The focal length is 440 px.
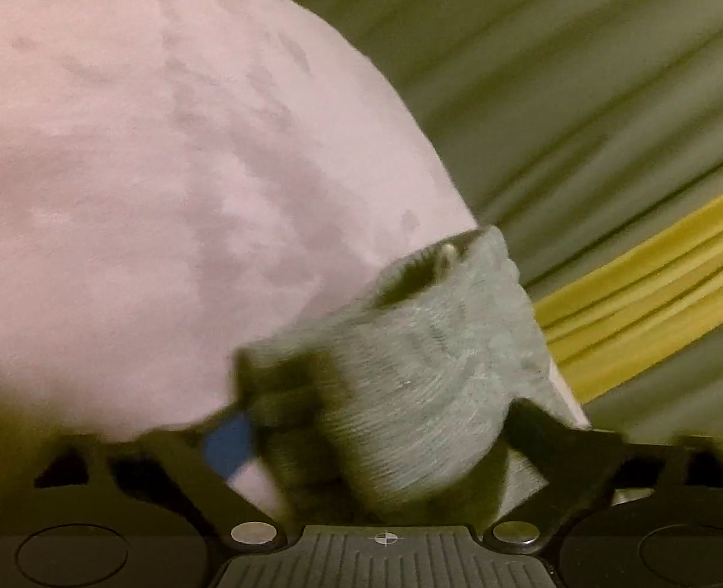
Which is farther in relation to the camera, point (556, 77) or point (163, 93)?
point (556, 77)

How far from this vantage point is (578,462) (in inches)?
3.08

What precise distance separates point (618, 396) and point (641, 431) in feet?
0.482

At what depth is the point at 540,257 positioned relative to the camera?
108.4cm

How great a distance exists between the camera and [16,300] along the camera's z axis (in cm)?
7.7

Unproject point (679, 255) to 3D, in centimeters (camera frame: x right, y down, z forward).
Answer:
(79.9, -10.2, 92.1)

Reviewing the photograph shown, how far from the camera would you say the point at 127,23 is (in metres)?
0.136

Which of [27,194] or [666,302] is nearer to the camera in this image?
[27,194]

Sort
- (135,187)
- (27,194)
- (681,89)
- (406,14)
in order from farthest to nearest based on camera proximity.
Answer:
(406,14)
(681,89)
(135,187)
(27,194)

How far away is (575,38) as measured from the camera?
2.790 feet

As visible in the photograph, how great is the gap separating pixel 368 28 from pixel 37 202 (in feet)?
3.906

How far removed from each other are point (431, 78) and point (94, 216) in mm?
1102

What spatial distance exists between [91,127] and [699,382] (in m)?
1.356

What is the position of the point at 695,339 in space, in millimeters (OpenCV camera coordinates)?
(888, 120, 946)

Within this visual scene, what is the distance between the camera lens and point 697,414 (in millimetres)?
979

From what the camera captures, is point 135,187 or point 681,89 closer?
point 135,187

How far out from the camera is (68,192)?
0.320ft

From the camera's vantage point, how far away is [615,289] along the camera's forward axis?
102.5 centimetres

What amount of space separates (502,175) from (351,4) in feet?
2.062

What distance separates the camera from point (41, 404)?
2.93 inches

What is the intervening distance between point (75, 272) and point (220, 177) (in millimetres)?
67

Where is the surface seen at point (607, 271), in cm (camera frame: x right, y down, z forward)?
(62.6, -6.0, 102.1)

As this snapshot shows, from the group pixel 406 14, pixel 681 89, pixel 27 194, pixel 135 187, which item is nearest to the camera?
pixel 27 194
